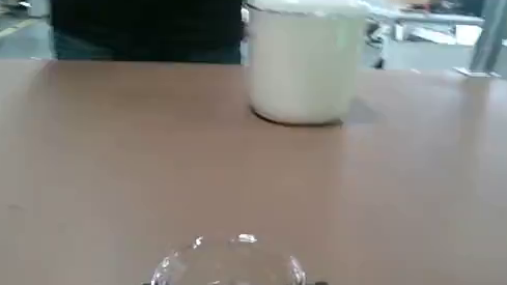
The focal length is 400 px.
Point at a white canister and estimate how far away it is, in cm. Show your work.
Position in the image: (306, 45)
Edges: (250, 56), (359, 60)
Apparent span = sqrt((359 - 250)^2 + (60 - 56)^2) = 109 px
True span: about 12.3 cm
Depth = focal length * true span / apparent span = 400 * 12.3 / 109 = 45.1 cm
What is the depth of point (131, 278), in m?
0.227
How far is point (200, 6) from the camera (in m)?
0.722
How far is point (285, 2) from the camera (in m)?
0.408
